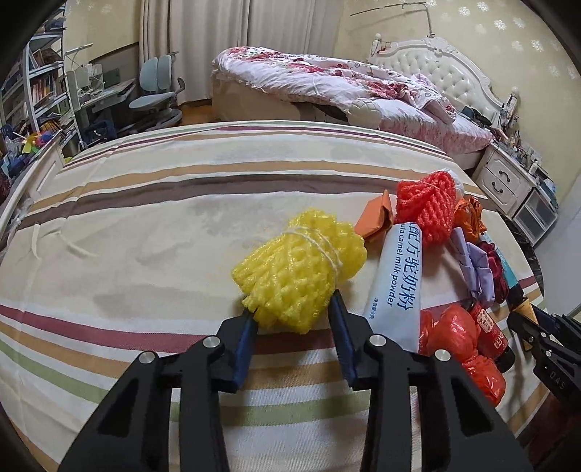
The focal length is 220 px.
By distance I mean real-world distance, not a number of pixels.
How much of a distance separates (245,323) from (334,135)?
0.29 meters

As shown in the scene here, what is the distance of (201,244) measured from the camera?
5.99 inches

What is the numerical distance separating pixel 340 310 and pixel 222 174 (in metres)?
0.18

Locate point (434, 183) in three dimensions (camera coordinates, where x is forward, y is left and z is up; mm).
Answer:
(161, -123, 53)

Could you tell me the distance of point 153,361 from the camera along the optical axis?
0.203ft

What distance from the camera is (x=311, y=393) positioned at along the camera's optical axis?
98 millimetres

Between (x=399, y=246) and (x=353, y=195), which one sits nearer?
(x=399, y=246)

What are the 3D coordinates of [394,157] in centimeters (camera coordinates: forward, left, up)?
(27.8, -14.4, 12.4)

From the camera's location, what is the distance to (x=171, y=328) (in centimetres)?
11.1

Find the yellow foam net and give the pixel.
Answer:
(300,271)

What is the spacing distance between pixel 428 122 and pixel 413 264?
87.6 cm

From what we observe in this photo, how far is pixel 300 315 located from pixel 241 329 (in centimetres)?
2.7

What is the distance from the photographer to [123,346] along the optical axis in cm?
9.6

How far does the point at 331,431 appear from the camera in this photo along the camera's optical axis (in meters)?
0.09

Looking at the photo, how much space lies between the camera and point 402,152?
0.976ft

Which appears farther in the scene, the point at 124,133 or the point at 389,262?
the point at 124,133

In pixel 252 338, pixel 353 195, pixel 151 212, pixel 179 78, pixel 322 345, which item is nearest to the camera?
pixel 252 338

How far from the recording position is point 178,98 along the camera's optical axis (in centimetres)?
195.0
